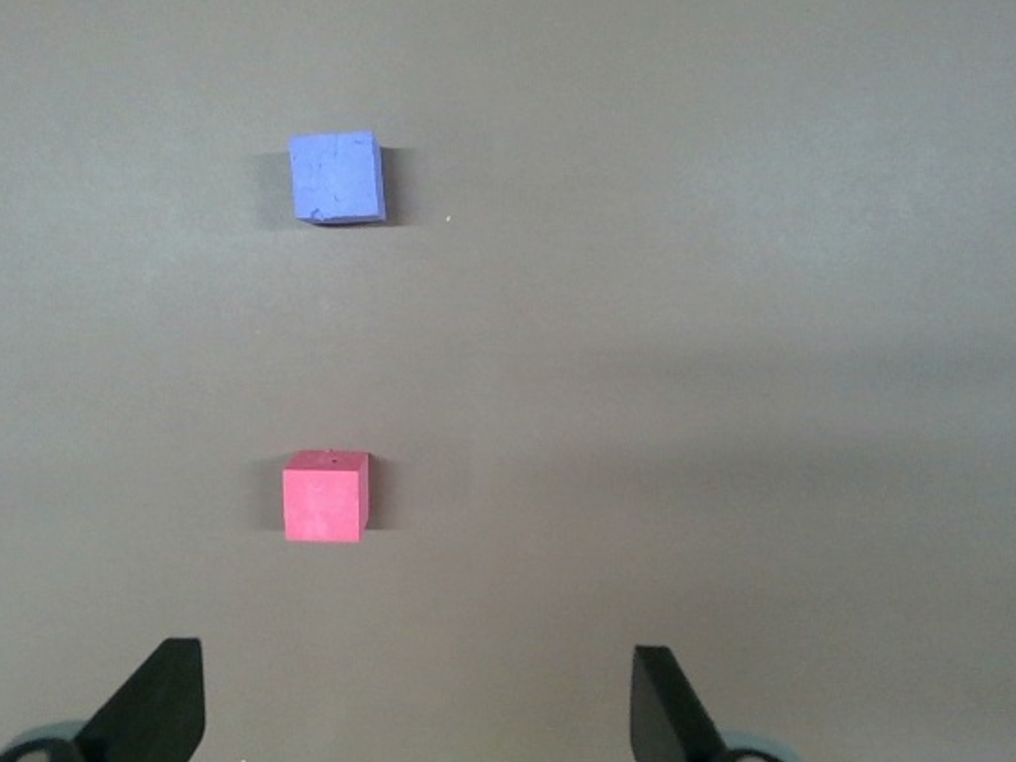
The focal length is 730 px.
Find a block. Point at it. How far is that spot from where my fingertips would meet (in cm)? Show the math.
Where the fingertips would meet: pixel (418, 686), depth ≈ 16.4 cm
Block: pixel (335, 167), depth ≈ 52.5 cm
Ahead = object depth - fingertip depth = 52.5 - 16.4 = 36.1 cm
Right of the fingertips ≈ -8.3 cm
Down from the fingertips ≈ -23.9 cm
Distance = sqrt(ahead^2 + right^2 + down^2) = sqrt(36.1^2 + (-8.3)^2 + (-23.9)^2) = 44.1 cm
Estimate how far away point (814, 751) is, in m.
0.680
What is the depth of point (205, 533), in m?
0.638
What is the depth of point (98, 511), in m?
0.633
